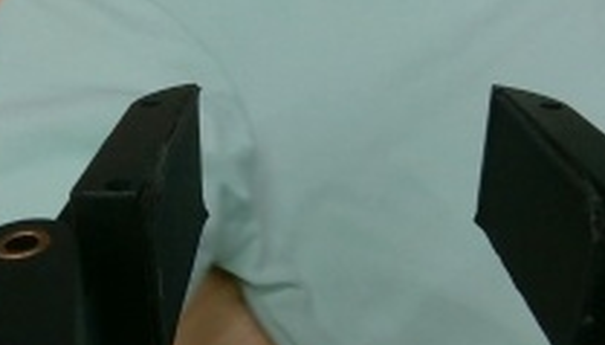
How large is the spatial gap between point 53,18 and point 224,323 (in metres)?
0.122

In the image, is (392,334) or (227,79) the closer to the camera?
(392,334)

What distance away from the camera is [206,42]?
20.9 cm

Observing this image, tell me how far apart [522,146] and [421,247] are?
8.4cm

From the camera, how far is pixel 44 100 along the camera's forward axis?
197 mm

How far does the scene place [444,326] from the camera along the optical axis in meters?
0.168

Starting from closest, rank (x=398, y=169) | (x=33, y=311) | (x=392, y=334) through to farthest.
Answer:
1. (x=33, y=311)
2. (x=392, y=334)
3. (x=398, y=169)

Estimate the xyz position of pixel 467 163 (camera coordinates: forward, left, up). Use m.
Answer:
(0.191, -0.050, 0.003)

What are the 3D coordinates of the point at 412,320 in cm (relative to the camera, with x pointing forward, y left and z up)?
(16.8, -2.9, -3.9)

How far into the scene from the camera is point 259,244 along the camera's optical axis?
6.94 inches

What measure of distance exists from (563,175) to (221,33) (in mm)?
148

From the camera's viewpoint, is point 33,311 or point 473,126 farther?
point 473,126

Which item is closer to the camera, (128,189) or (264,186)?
(128,189)

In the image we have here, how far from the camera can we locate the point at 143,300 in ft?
0.267

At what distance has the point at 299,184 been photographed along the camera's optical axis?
0.186 meters

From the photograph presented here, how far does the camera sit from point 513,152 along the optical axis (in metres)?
0.100

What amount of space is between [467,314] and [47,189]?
12.3 centimetres

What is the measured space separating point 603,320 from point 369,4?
15.8cm

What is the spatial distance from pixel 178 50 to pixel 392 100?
0.072m

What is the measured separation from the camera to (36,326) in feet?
0.201

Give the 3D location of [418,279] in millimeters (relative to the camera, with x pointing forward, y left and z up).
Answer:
(173, -31, -29)

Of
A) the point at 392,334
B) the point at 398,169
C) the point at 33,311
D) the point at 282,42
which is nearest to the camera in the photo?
the point at 33,311

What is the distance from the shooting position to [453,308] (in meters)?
0.170
